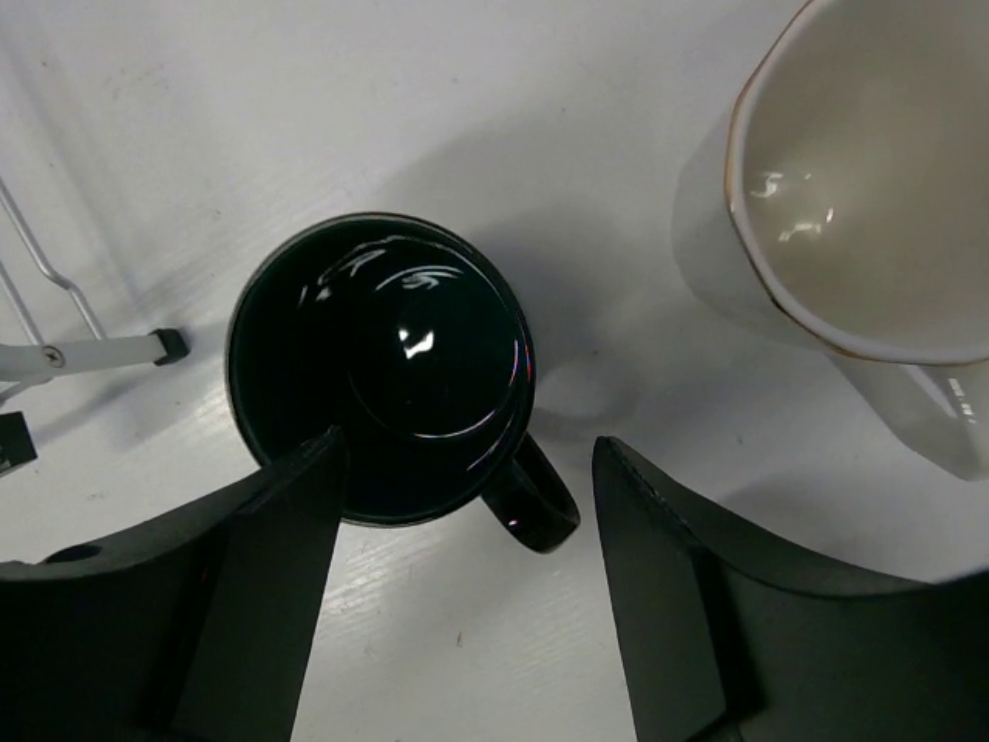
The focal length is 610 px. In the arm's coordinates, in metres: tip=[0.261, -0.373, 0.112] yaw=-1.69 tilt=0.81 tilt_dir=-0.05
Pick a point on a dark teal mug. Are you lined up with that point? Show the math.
Dark teal mug: at (384, 364)
Spot straight below the gripper: (495, 404)
Offset right in the picture ≈ -0.044 m
Offset up in the picture ≈ 0.015 m
Picture right, in the arm's axes = (cos(yaw), sin(yaw)) = (cos(-1.69), sin(-1.69)) = (-0.119, -0.993)
Picture up, in the arm's axes = (-sin(yaw), cos(yaw)) = (0.993, -0.119)
Move = offset right × picture right + offset up × picture up = -0.044 × (-0.119, -0.993) + 0.015 × (0.993, -0.119) = (0.020, 0.042) m
New position = tip + move = (0.261, -0.373) + (0.020, 0.042) = (0.281, -0.331) m
Length of the move = √(0.020² + 0.042²) = 0.047 m
Lined up (within 0.02 m)? 0.047 ≥ 0.02, so no
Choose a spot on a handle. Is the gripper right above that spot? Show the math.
Handle: at (532, 498)
Spot straight below the gripper: (495, 404)
Offset right in the picture ≈ 0.016 m
Offset up in the picture ≈ -0.021 m
Picture right, in the arm's axes = (cos(yaw), sin(yaw)) = (cos(-1.69), sin(-1.69)) = (-0.119, -0.993)
Picture up, in the arm's axes = (-sin(yaw), cos(yaw)) = (0.993, -0.119)
Move = offset right × picture right + offset up × picture up = 0.016 × (-0.119, -0.993) + (-0.021) × (0.993, -0.119) = (-0.023, -0.013) m
New position = tip + move = (0.261, -0.373) + (-0.023, -0.013) = (0.238, -0.386) m
Length of the move = √((-0.023)² + (-0.013)²) = 0.026 m
Lined up (within 0.02 m)? 0.026 ≥ 0.02, so no
